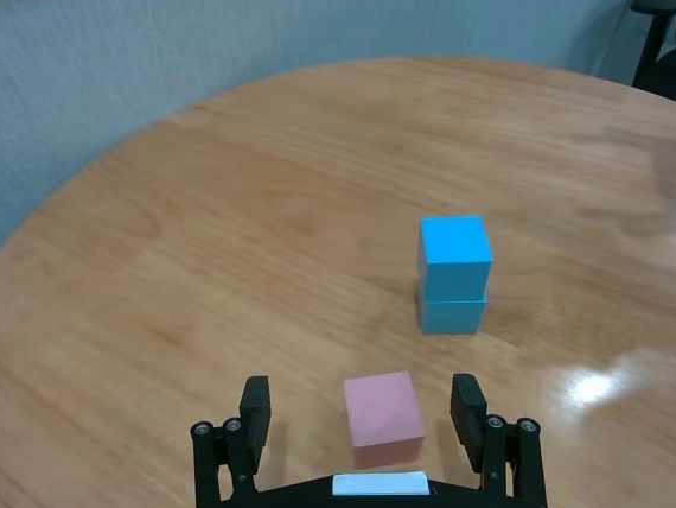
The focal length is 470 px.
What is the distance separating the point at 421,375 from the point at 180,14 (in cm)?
34.0

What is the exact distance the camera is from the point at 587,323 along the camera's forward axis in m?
0.25

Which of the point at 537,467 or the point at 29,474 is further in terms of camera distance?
the point at 29,474

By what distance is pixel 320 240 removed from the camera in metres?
0.30

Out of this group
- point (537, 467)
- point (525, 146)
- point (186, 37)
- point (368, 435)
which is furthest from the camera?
point (186, 37)

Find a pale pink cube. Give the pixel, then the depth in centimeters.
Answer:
(382, 416), 19.4 centimeters

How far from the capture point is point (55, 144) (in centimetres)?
36.0

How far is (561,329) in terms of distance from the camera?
251mm

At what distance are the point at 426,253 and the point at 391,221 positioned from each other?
0.10 meters

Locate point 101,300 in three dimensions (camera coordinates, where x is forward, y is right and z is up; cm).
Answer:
(28.0, -14.4, -2.9)

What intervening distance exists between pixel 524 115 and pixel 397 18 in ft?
0.86

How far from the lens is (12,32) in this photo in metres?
0.30

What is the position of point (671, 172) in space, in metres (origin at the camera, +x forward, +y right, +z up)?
(0.329, 0.235, 0.057)

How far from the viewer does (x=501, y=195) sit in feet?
1.06

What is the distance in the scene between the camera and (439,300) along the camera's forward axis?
9.07 inches

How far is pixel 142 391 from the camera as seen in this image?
0.24 metres

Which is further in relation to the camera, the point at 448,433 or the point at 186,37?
the point at 186,37

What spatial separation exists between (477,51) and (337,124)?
0.46 m
